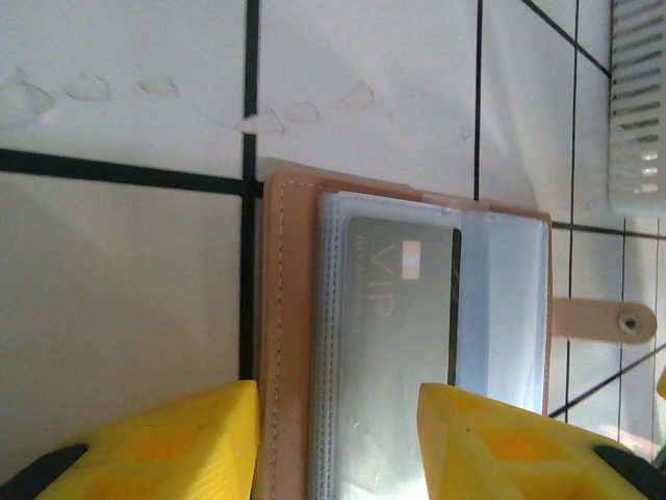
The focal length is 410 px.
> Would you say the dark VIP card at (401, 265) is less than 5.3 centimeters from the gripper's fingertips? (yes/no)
yes
